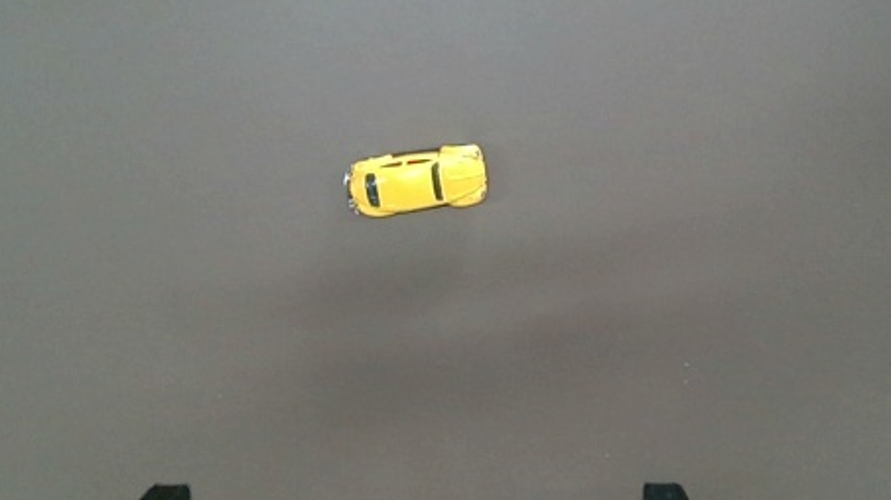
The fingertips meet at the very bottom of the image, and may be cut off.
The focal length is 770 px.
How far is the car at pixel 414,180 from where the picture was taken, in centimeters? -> 58.1 centimetres
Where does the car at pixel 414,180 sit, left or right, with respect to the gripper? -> left
